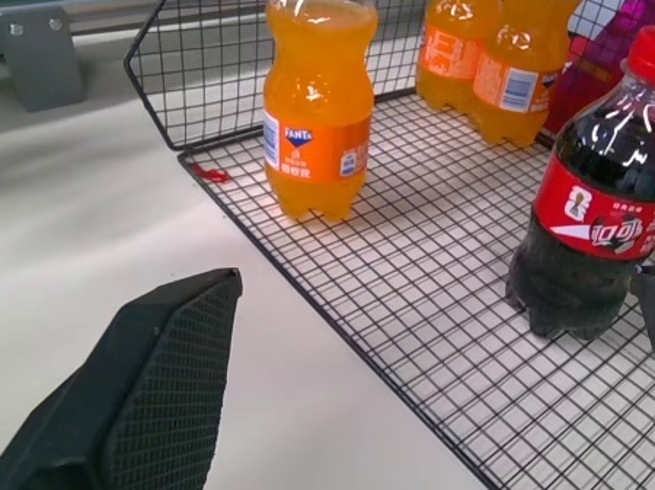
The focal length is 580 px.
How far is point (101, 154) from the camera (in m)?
0.375
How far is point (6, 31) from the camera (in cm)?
36.3
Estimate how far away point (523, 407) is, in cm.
27.2
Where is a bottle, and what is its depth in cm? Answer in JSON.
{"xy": [320, 13], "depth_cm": 28.3}
